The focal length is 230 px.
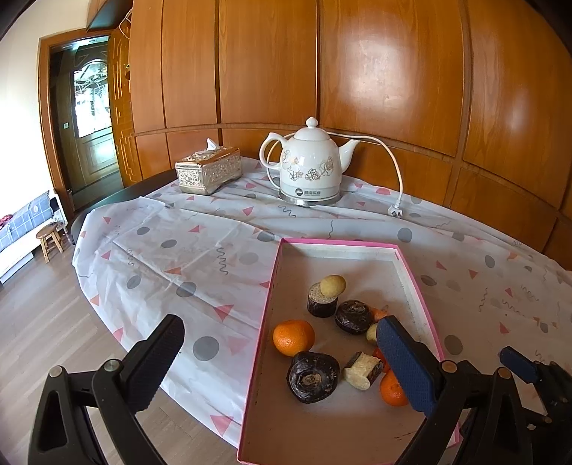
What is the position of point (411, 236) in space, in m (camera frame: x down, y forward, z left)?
(0.003, 0.394, -0.238)

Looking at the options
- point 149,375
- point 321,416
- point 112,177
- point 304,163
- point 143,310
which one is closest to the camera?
point 149,375

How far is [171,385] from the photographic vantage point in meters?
0.192

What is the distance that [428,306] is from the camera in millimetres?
262

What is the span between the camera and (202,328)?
0.236 m

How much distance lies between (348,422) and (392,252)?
258 millimetres

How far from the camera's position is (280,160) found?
1.720ft

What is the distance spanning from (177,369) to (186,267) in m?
0.165

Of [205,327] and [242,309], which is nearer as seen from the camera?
[205,327]

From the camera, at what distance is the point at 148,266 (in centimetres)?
33.1

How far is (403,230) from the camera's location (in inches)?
15.70

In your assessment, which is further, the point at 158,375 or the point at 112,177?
the point at 112,177

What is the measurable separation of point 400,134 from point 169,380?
2.131ft

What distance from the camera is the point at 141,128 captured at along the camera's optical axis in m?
1.004

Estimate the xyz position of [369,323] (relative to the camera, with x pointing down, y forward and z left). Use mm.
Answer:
(97, 224, -91)

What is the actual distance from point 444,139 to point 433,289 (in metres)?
0.373

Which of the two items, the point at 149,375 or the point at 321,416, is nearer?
the point at 149,375

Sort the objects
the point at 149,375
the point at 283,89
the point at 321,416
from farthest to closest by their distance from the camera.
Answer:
the point at 283,89, the point at 321,416, the point at 149,375

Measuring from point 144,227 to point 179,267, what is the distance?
20.4 cm

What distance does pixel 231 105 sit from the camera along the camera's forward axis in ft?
2.256

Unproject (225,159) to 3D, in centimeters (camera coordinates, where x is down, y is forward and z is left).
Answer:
(-20.3, 60.0, 16.5)

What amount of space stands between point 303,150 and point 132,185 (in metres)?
0.642

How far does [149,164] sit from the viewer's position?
1.102m
